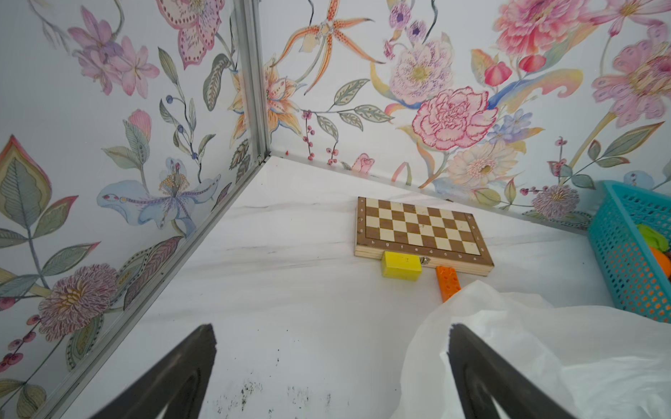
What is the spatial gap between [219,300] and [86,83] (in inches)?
11.60

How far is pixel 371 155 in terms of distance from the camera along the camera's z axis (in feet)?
2.009

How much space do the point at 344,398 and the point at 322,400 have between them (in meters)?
0.027

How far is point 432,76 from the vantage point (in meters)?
0.477

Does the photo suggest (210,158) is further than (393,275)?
Yes

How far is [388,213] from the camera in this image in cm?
47.9

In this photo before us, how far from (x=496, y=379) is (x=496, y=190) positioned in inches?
24.63

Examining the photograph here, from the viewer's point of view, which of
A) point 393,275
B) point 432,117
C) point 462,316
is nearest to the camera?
point 462,316

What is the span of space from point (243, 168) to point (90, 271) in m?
0.367

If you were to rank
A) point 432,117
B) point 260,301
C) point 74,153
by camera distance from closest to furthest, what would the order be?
point 74,153 < point 260,301 < point 432,117

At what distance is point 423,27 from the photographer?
1.415 ft

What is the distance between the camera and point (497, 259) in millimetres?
471

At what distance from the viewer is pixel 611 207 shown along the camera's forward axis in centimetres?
46.6

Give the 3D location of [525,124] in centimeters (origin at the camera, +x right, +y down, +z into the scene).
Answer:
(38.7, -16.1, 49.1)

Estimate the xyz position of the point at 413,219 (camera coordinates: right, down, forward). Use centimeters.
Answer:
(15.1, 1.8, 47.4)

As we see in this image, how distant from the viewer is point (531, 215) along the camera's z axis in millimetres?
601

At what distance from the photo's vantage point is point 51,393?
0.997ft

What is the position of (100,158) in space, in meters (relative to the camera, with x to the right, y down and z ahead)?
(-0.292, -0.060, 0.294)

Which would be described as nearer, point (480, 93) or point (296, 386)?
point (296, 386)

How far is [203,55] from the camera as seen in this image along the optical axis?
0.408m

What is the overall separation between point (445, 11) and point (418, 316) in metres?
0.480

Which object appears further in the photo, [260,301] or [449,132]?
[449,132]

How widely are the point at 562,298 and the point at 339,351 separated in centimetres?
40.0
